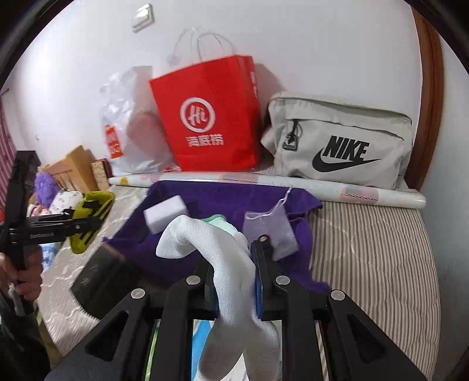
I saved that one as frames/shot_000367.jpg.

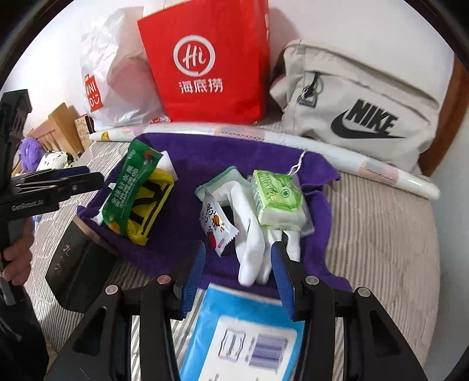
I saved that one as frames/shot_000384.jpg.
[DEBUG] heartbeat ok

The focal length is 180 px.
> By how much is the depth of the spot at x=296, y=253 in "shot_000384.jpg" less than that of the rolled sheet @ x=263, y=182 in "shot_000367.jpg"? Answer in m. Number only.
0.164
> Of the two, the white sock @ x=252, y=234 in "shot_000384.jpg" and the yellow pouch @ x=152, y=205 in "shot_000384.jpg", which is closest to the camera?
white sock
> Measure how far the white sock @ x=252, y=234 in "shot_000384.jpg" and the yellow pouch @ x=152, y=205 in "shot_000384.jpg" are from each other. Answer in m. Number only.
0.137
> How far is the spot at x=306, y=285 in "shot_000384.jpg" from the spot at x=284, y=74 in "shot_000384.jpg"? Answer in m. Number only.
0.348
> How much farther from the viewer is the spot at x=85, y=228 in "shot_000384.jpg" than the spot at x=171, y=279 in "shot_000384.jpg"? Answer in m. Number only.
0.096
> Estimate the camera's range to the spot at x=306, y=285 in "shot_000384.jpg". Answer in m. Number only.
0.071
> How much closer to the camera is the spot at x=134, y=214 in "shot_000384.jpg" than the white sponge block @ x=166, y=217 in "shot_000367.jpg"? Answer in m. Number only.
0.103
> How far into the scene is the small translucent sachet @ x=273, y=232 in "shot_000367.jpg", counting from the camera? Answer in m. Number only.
0.280
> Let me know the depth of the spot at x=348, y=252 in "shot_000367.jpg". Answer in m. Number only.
0.241
